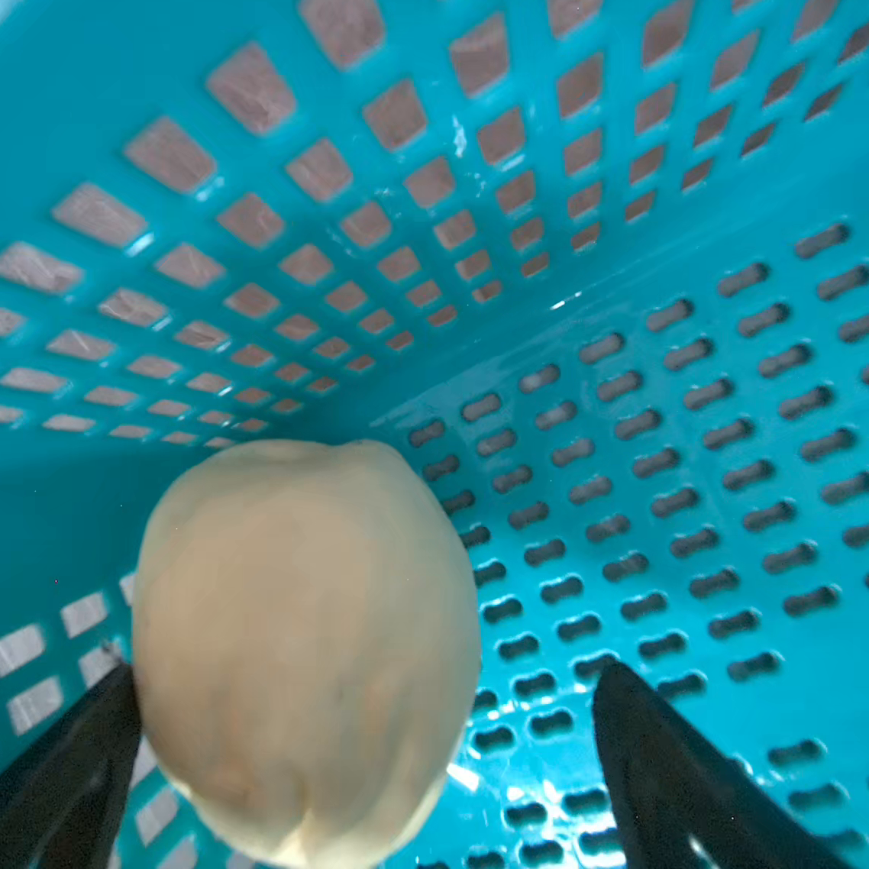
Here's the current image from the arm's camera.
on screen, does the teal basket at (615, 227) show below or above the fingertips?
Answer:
above
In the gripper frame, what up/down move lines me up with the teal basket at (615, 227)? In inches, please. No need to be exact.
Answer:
up 3 in
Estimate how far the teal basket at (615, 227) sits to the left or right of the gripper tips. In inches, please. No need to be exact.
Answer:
right 2 in
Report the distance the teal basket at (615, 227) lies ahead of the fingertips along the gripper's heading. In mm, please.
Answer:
44 mm
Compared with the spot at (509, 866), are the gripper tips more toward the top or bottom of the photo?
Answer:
top
